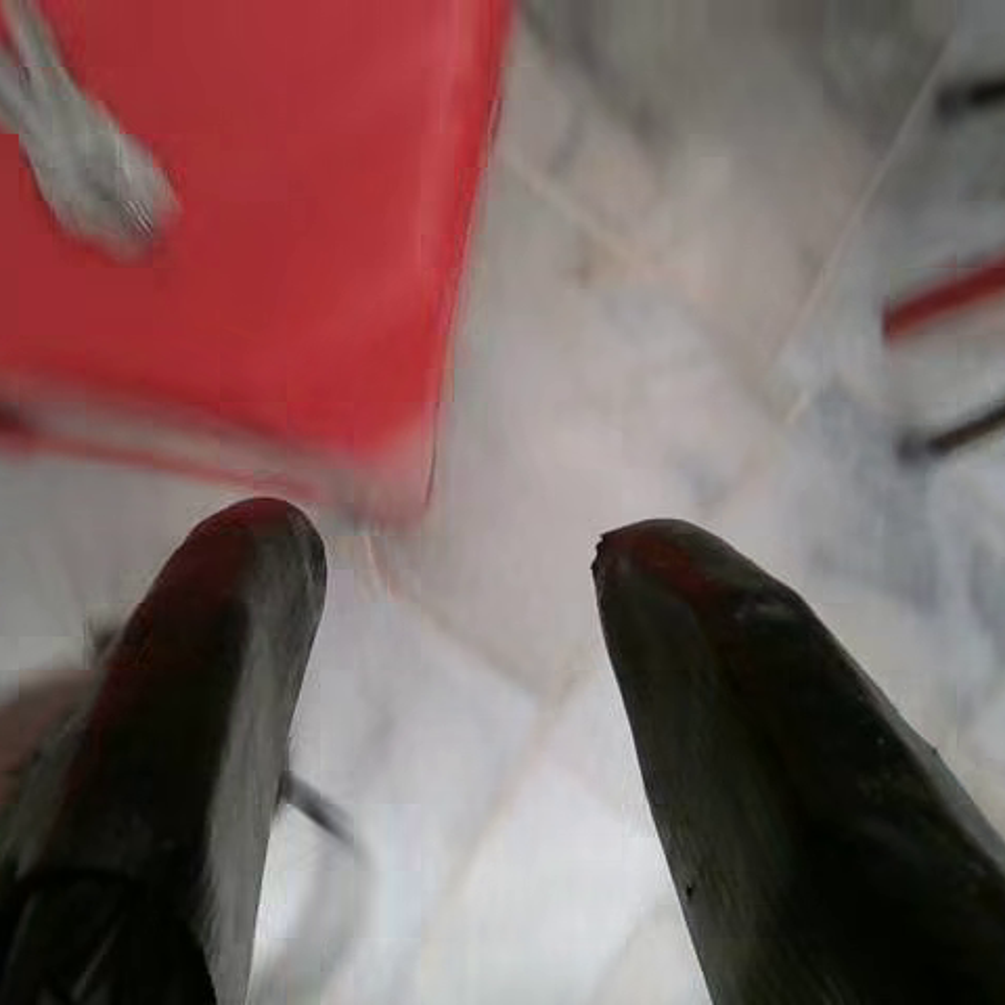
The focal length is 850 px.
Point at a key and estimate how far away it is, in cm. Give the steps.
Pixel: (65, 139)
Edges: (26, 161), (101, 103)
Span in pixels = √((101 − 26)² + (161 − 103)²) = 95 px
True span ≈ 1.8 cm
Depth = focal length × true span ÷ span in pixels = 850 × 1.8 ÷ 95 = 16.1 cm
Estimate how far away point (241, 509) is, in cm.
10.0
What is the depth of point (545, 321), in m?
0.609
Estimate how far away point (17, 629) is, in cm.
62.2
